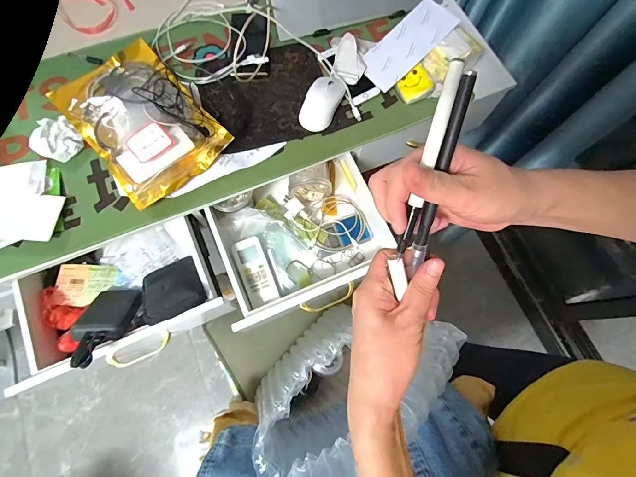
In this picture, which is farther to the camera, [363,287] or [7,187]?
[7,187]

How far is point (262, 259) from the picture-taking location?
2.022 feet

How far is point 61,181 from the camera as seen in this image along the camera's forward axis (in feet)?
1.845

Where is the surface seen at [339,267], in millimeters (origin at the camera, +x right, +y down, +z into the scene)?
(43, 57, 660)

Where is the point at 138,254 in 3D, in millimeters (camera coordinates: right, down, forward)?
(-346, 31, 637)

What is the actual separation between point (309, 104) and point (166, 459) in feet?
4.144

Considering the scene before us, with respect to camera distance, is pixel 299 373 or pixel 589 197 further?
pixel 299 373

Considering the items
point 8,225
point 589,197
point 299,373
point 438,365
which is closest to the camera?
point 589,197

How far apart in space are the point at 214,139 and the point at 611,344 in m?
1.501

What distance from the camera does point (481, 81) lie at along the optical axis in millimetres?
646

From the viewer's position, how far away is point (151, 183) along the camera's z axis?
54.6 cm

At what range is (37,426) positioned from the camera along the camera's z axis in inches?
43.24

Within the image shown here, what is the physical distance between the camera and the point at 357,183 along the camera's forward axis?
0.652 m

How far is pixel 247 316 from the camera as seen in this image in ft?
1.789

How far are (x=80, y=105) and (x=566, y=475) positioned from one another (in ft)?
2.712

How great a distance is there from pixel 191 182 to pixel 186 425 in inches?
39.06

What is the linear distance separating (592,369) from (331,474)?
36.0cm

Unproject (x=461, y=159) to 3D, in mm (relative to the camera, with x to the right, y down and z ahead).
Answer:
(96, -53, 222)

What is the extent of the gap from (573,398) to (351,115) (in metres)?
0.534

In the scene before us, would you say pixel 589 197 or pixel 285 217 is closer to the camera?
pixel 589 197

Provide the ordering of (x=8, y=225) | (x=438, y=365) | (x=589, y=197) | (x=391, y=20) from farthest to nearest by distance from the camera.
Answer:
(x=391, y=20) → (x=8, y=225) → (x=438, y=365) → (x=589, y=197)

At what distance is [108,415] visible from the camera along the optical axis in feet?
3.777

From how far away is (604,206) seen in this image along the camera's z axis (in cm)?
24.2
